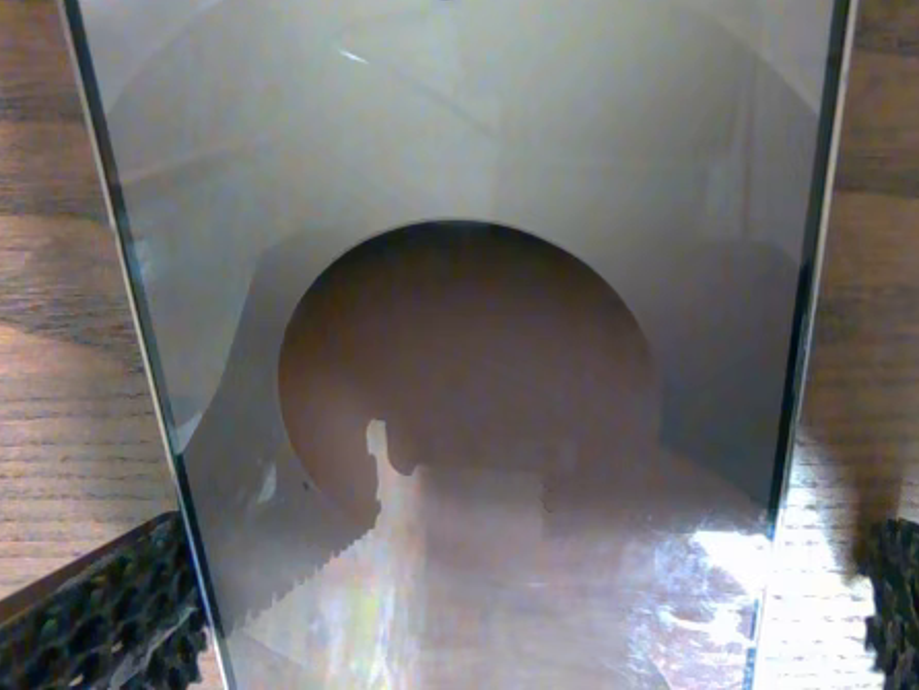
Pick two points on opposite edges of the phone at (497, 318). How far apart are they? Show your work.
True size: about 7.6 cm
Opposite edges: (137, 318), (810, 318)
Size in pixels = 810 - 137 = 673 px
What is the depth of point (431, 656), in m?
0.093
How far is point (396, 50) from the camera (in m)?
0.064
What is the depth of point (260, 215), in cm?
7.1
